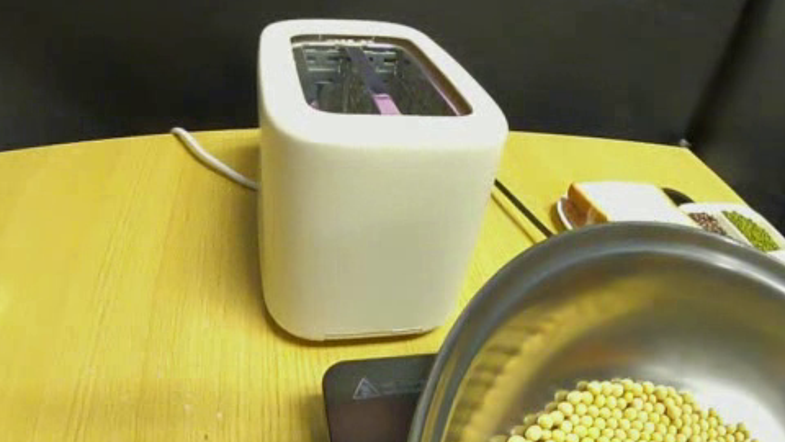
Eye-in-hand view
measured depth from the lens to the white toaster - 22.9 cm
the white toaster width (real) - 11.5 cm
